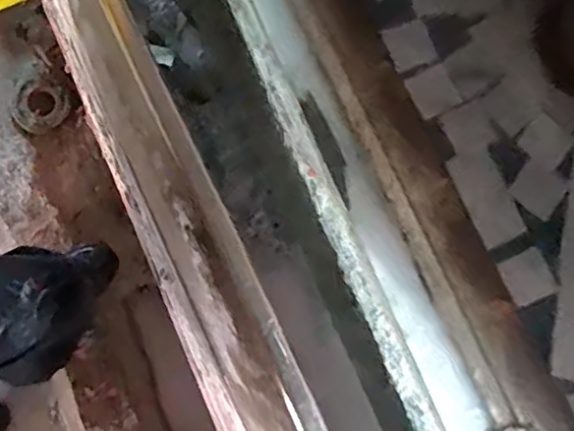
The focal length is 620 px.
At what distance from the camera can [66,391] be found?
4.088ft

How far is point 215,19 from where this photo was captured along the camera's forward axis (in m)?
0.986

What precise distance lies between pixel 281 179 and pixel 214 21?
0.449 m

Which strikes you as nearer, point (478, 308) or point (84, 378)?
point (478, 308)

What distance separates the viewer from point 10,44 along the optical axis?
3.790 ft

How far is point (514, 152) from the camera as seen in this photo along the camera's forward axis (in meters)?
0.729

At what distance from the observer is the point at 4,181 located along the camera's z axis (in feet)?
3.702

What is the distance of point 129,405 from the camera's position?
1176 mm

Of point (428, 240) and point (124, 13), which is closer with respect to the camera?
point (124, 13)

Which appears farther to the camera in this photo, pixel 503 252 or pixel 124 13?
pixel 503 252

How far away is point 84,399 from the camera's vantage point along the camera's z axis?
3.819 feet

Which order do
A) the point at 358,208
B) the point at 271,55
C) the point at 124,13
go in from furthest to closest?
the point at 358,208 > the point at 271,55 > the point at 124,13

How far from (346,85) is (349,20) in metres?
0.074

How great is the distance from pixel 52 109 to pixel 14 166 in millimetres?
135

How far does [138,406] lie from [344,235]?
785 mm

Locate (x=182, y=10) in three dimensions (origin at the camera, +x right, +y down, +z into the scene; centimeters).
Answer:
(-17.2, -34.1, 100.3)

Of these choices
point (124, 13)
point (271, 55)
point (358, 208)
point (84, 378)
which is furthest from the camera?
point (84, 378)

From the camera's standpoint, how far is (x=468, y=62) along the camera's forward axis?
735 mm

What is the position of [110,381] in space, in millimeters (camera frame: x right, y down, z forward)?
(-334, 312, 1171)

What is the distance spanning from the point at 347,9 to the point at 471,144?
0.196 m

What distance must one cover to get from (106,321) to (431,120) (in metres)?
0.740

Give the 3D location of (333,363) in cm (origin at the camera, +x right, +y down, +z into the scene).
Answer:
(8.1, 29.6, 137.1)

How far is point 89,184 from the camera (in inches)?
48.69
